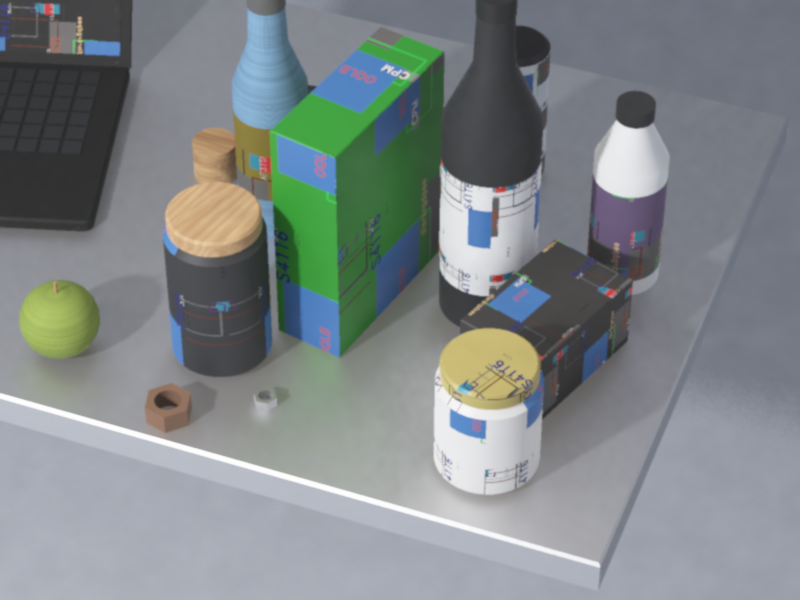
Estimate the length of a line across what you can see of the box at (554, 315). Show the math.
Real span ~ 9.8 cm
Edges: (515, 273), (600, 365)
Span in pixels = sqrt((600 - 515)**2 + (365 - 273)**2) = 125 px
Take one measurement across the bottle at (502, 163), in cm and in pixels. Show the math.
Real span ~ 7.4 cm
Edges: (441, 162), (540, 164)
Span in pixels = sqrt((540 - 441)**2 + (164 - 162)**2) = 99 px
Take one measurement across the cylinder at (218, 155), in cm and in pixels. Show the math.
Real span ~ 3.5 cm
Edges: (193, 157), (235, 155)
Span in pixels = sqrt((235 - 193)**2 + (157 - 155)**2) = 42 px
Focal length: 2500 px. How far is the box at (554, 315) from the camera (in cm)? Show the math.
Depth = focal length * real span / span in pixels = 2500 * 9.8 / 125 = 196.0 cm
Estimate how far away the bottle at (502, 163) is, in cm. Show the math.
Depth = focal length * real span / span in pixels = 2500 * 7.4 / 99 = 186.9 cm
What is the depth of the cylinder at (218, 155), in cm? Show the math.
Depth = focal length * real span / span in pixels = 2500 * 3.5 / 42 = 208.3 cm
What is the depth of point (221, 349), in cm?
189.9
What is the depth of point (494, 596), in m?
2.669
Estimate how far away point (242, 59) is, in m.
1.951
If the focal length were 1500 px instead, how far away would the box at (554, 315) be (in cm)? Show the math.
Depth = focal length * real span / span in pixels = 1500 * 9.8 / 125 = 117.6 cm
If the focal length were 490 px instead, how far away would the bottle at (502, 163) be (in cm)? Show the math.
Depth = focal length * real span / span in pixels = 490 * 7.4 / 99 = 36.6 cm
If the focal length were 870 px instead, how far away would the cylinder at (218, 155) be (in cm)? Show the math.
Depth = focal length * real span / span in pixels = 870 * 3.5 / 42 = 72.5 cm
